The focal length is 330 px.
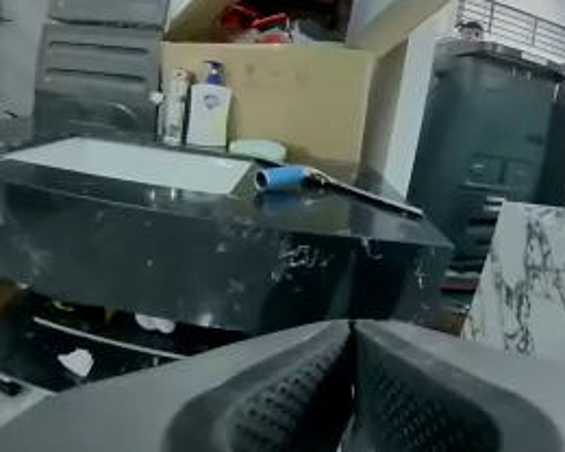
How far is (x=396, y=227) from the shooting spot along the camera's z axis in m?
0.422

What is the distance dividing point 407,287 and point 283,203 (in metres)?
0.201

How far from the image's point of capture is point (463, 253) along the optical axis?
4.185ft

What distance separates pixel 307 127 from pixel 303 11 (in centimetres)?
217.7

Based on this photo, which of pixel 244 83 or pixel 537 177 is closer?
pixel 244 83

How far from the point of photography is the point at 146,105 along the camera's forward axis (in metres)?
1.065

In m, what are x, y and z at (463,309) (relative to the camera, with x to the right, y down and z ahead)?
(0.733, 0.373, 1.232)

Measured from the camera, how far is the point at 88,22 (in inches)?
37.57

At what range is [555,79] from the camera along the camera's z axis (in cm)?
97.7

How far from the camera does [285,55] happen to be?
715mm

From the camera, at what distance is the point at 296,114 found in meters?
0.789

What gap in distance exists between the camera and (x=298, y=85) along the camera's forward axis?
750 millimetres

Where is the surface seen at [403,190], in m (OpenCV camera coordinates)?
(0.425, -0.121, 1.102)

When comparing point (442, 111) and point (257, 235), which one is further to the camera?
point (442, 111)

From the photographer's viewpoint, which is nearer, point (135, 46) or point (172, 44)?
point (172, 44)

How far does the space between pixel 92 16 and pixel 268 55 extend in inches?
29.15

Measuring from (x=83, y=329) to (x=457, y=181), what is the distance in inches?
53.18
